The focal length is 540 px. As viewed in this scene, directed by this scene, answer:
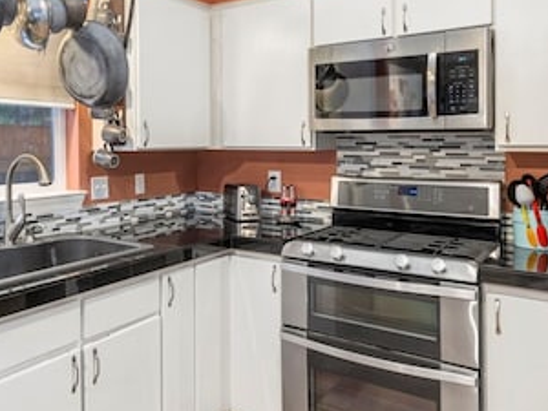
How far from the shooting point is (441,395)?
7.10 ft

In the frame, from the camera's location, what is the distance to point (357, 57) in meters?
2.47

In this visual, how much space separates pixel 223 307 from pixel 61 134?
3.73 feet

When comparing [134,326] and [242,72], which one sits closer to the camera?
[134,326]

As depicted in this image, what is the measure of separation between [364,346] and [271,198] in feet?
3.45

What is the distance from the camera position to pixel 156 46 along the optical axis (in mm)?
2462

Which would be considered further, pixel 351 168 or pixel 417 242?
pixel 351 168

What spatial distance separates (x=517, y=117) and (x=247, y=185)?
1304 mm

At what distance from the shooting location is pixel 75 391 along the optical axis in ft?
5.84

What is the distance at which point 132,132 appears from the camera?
93.4 inches

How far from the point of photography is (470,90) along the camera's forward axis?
228cm

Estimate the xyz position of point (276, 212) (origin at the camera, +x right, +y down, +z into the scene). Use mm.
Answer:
(-5, 28, 3052)

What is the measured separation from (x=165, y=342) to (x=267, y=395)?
0.60 metres

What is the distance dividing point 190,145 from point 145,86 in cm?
45

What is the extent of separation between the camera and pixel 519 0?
2.23 m

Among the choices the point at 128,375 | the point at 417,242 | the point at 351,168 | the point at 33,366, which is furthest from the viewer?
the point at 351,168

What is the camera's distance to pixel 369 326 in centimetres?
224

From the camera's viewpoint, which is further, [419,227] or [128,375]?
[419,227]

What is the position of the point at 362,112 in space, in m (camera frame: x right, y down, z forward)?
(0.38, -0.43, 2.48)

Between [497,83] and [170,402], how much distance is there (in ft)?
6.01

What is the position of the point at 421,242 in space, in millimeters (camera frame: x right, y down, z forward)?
(574, 132, 2398)

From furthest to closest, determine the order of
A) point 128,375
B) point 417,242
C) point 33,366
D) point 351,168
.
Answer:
point 351,168, point 417,242, point 128,375, point 33,366

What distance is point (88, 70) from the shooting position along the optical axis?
1.87 metres
